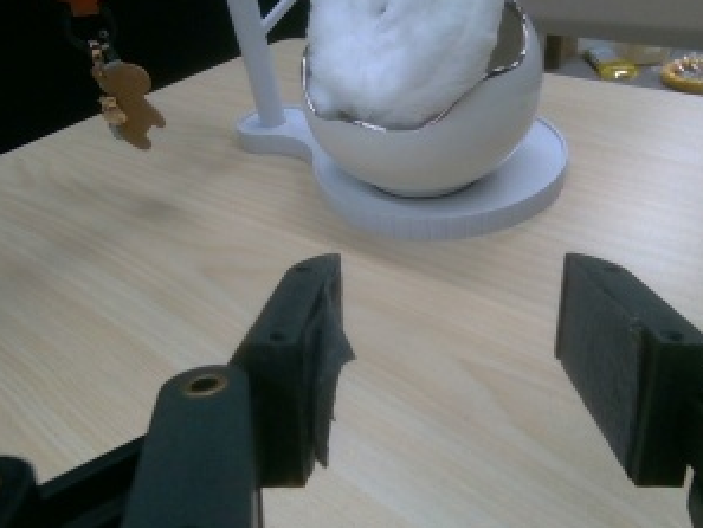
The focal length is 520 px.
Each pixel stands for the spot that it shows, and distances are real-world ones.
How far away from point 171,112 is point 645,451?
19.71 inches

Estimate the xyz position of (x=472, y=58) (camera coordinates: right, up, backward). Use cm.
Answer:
(5.3, 9.0, -21.9)

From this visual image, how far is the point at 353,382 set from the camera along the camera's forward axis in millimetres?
223

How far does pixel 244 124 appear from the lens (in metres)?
0.418

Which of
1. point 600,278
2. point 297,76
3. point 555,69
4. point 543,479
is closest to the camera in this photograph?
point 600,278

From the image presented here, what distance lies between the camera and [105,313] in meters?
0.283

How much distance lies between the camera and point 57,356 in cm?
26.3

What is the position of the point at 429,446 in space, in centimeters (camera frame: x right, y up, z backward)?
(3.0, -6.9, -19.4)

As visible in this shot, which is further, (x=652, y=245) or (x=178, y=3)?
(x=178, y=3)

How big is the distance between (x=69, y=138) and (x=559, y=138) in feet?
1.342

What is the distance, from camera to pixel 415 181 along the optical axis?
0.889 ft

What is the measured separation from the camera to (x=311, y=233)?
0.313m

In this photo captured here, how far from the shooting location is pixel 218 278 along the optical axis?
0.292 m

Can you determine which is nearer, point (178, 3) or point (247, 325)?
point (247, 325)

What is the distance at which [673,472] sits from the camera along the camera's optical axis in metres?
0.072

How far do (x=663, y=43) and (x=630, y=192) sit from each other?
1420 millimetres

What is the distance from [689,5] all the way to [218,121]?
4.583 ft

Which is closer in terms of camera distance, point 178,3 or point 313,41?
point 313,41

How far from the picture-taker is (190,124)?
0.466 meters

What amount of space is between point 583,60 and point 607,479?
2.375 m

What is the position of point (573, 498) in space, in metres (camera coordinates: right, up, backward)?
(0.076, -0.080, -0.170)

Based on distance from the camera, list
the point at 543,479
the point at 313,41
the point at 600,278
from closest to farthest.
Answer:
the point at 600,278 → the point at 543,479 → the point at 313,41

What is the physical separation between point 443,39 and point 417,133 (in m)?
0.044
